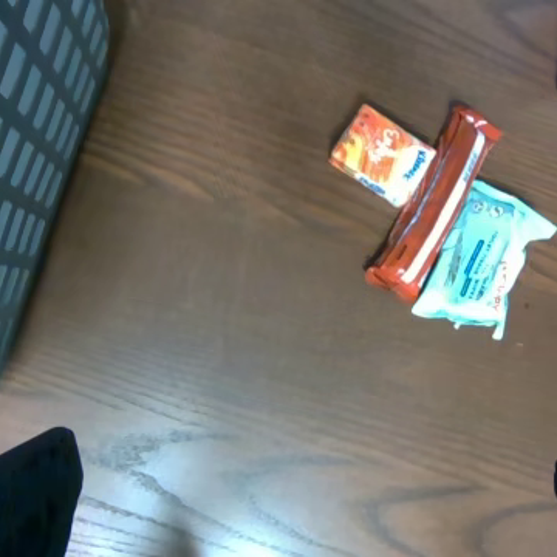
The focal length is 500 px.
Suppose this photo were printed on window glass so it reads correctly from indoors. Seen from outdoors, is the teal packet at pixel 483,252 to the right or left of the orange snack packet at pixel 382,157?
left
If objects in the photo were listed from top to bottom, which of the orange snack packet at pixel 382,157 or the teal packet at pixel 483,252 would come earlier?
the orange snack packet
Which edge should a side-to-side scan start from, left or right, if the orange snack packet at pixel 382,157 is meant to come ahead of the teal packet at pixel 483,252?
left
